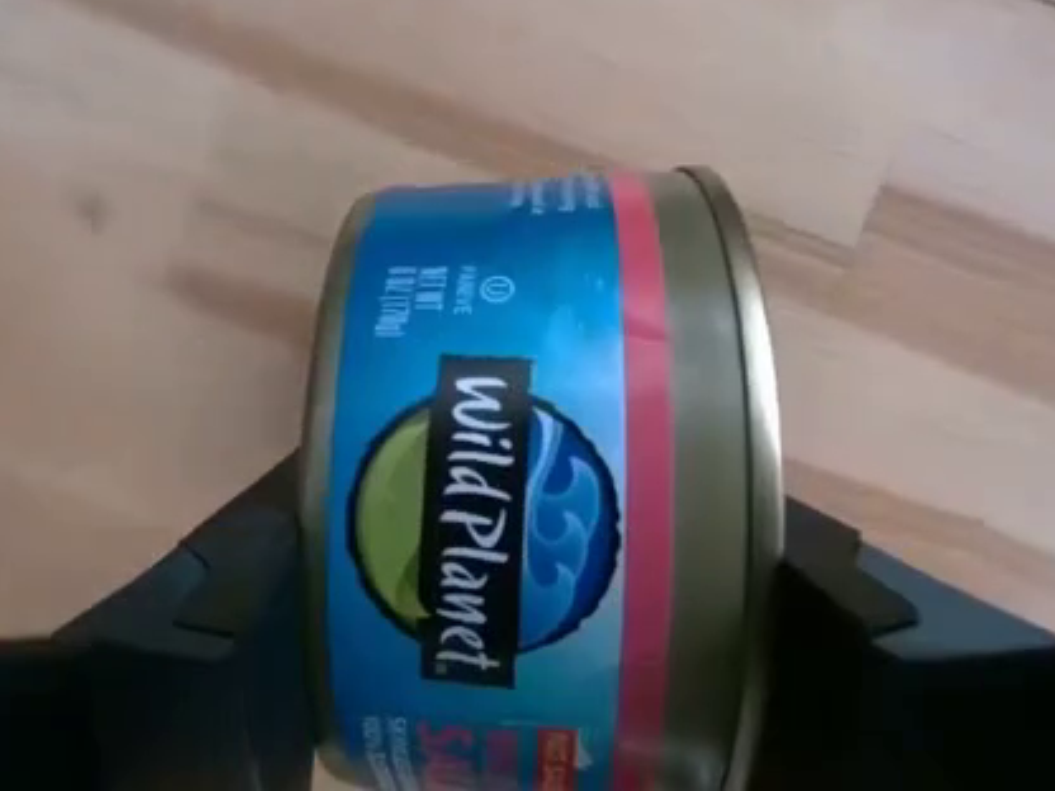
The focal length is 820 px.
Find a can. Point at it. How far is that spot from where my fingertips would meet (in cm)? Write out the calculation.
Where the fingertips would meet: pixel (513, 474), depth ≈ 10.9 cm
Can: pixel (543, 477), depth ≈ 7.2 cm
Ahead = object depth - fingertip depth = 7.2 - 10.9 = -3.7 cm
Right of the fingertips ≈ -0.1 cm
Down from the fingertips ≈ -0.6 cm
Distance = √(ahead² + right² + down²) = √((-3.7)² + (-0.1)² + (-0.6)²) = 3.7 cm
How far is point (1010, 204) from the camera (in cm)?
15.7
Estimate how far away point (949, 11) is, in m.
0.153
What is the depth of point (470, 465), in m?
0.073
